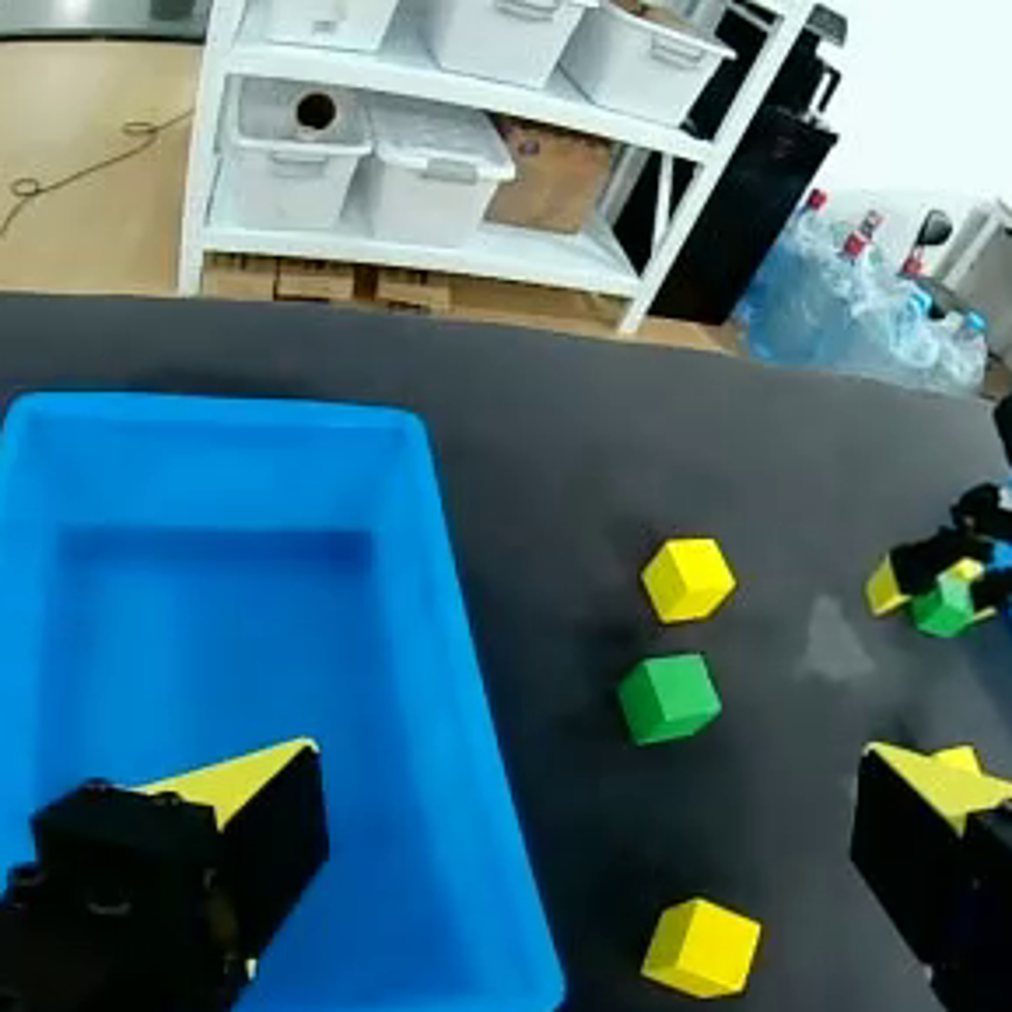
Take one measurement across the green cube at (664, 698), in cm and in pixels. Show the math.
Real size ≈ 4.1 cm
Edge pixels: (623, 712), (713, 682)
Size in the image = √((713 - 623)² + (712 - 682)²) = 95 px
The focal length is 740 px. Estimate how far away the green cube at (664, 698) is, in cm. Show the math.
Distance = focal length · real size / size in the image = 740 · 4.1 / 95 = 31.9 cm
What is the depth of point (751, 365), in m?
0.58
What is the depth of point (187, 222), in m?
1.30
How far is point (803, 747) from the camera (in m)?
0.35
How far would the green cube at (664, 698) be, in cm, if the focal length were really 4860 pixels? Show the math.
Distance = focal length · real size / size in the image = 4860 · 4.1 / 95 = 209.7 cm
